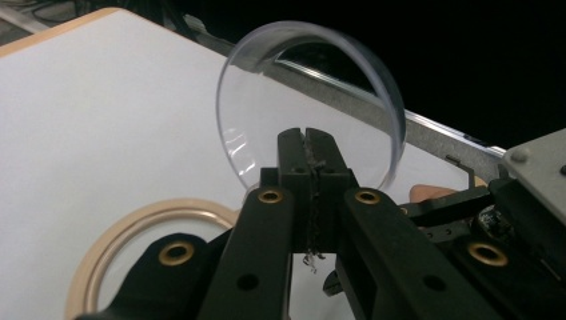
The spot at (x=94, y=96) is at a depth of 291 mm.
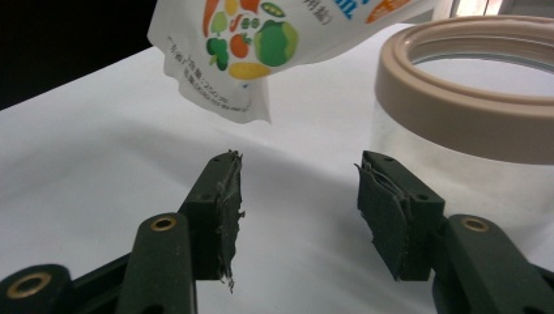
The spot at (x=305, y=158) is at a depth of 207 mm.
